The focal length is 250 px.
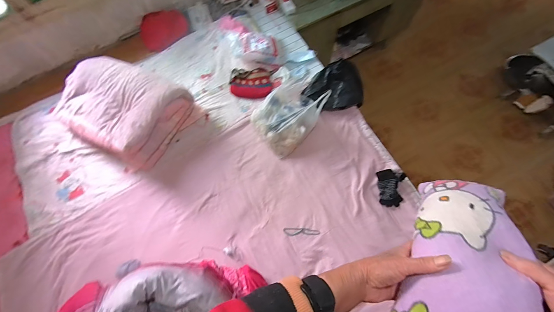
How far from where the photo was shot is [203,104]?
52.89 inches

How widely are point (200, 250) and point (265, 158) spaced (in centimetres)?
51.0

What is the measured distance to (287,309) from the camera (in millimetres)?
273

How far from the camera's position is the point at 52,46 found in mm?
1411

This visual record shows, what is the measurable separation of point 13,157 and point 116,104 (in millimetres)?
687

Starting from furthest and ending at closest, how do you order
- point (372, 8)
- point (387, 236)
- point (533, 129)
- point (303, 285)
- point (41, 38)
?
point (533, 129)
point (372, 8)
point (41, 38)
point (387, 236)
point (303, 285)

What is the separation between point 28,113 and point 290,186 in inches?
57.40

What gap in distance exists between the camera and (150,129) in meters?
1.155

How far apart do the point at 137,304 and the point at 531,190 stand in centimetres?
244.8

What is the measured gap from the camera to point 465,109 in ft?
6.088

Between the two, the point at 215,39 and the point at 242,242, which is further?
the point at 215,39

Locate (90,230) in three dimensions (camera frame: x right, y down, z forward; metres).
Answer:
(-0.866, 0.346, 1.155)

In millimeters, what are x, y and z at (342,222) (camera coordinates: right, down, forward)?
(290, 294, 1099)

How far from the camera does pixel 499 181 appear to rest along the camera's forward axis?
1.789 metres

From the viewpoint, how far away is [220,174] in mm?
1218

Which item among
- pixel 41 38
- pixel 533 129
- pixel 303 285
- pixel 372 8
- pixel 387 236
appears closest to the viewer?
pixel 303 285

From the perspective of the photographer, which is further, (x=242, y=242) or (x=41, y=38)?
(x=41, y=38)

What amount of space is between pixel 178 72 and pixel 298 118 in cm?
78.8

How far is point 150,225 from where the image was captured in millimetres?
1143

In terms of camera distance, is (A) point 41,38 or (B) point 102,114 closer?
(B) point 102,114

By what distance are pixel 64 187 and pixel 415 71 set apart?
2.570m

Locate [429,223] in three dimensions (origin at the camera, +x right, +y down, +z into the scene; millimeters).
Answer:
(220, 98, 360)

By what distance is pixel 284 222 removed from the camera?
3.687ft
